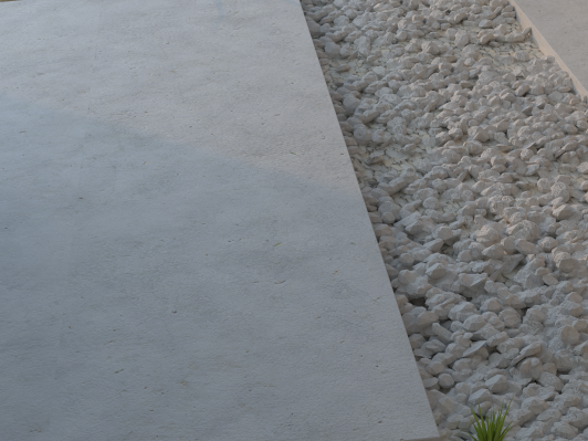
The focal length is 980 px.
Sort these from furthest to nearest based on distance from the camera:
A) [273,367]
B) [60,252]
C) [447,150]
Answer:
[447,150], [60,252], [273,367]

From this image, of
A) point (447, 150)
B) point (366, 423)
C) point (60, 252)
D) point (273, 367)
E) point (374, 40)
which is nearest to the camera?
point (366, 423)

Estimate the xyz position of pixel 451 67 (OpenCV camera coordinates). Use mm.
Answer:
(546, -528, 3429)

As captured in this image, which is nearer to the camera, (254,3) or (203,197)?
(203,197)

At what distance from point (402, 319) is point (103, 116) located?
4.22ft

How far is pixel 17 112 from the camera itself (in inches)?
123

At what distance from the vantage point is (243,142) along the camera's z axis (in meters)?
2.90

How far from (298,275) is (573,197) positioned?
0.91 meters

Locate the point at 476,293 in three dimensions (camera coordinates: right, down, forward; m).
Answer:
(0.45, 0.18, 2.40)

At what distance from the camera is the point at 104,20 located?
12.3 ft

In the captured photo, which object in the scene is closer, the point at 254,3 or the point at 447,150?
the point at 447,150

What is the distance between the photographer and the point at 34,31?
145 inches

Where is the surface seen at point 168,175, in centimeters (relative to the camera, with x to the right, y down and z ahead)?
(-36, -13, 277)

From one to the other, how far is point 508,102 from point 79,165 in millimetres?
1386

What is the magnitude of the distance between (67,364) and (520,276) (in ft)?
3.68

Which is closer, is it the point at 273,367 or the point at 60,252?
the point at 273,367

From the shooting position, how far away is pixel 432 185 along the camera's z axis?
2.82 metres

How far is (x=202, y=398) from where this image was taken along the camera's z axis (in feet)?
6.59

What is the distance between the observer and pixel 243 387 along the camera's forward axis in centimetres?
203

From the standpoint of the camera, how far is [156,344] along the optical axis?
85.0 inches

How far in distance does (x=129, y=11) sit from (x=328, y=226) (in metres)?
1.69

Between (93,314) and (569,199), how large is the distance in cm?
137

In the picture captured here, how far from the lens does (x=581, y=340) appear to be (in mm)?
2226
